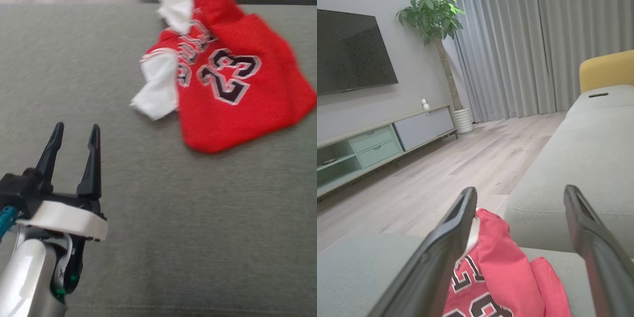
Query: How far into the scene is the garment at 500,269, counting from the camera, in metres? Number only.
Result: 0.28
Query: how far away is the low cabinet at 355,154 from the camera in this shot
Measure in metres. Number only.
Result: 2.14
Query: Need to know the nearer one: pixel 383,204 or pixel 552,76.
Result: pixel 383,204
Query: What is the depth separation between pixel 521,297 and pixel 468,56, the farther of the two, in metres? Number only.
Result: 3.70
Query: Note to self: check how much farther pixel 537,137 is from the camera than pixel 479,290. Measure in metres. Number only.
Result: 2.04
